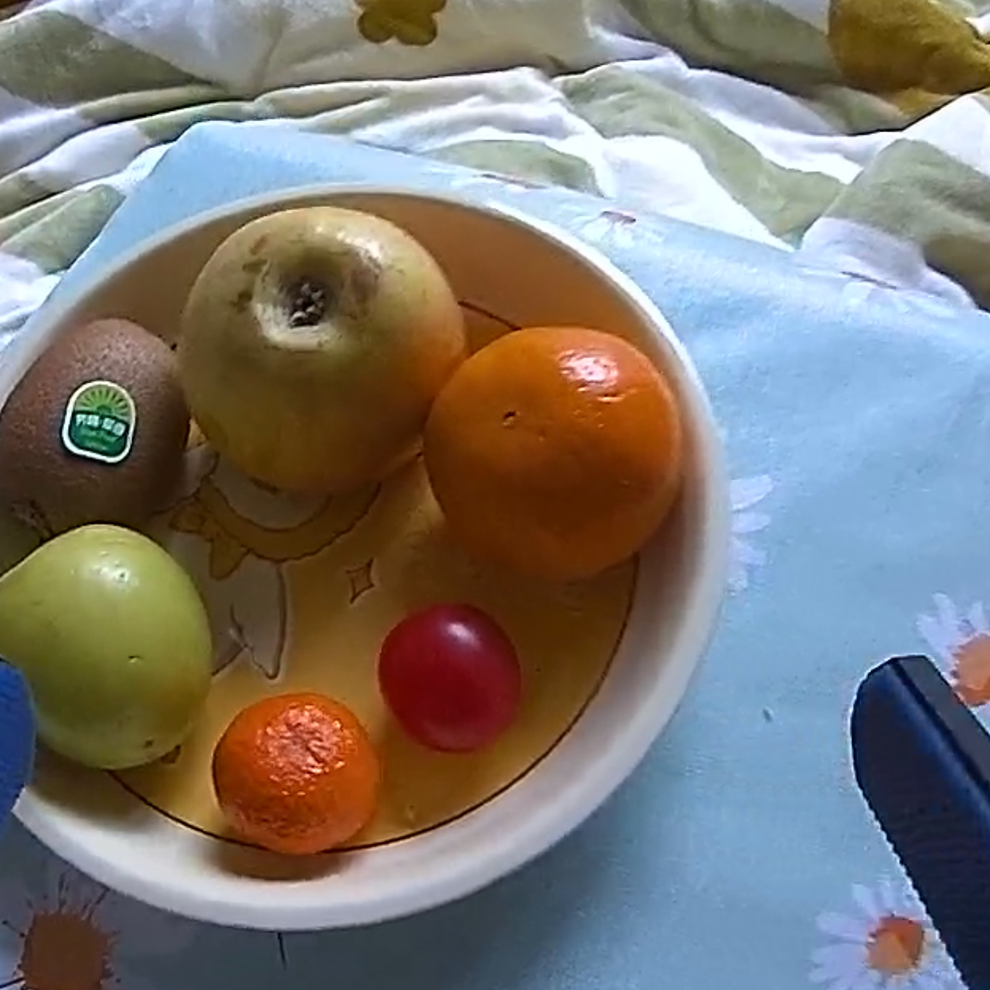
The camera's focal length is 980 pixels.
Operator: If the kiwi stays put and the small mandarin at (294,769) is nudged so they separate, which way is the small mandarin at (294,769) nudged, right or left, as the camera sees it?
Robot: right
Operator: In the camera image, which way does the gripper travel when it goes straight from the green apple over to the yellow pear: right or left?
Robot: right
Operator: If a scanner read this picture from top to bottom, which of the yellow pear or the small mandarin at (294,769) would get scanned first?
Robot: the yellow pear
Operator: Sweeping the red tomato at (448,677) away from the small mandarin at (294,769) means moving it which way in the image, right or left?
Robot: right
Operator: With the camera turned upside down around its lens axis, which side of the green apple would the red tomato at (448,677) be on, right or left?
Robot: left
